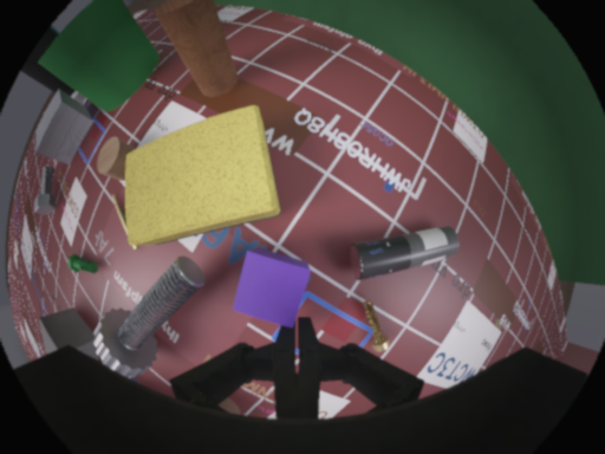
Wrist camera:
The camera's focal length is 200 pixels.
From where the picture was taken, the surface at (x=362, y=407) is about 11 centimeters away.
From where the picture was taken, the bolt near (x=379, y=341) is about 11 centimeters away.
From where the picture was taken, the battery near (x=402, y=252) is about 10 centimeters away.
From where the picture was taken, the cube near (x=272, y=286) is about 9 centimeters away.
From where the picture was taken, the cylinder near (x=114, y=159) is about 9 centimeters away.
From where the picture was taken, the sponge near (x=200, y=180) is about 9 centimeters away.
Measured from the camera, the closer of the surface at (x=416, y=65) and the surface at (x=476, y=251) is the surface at (x=476, y=251).
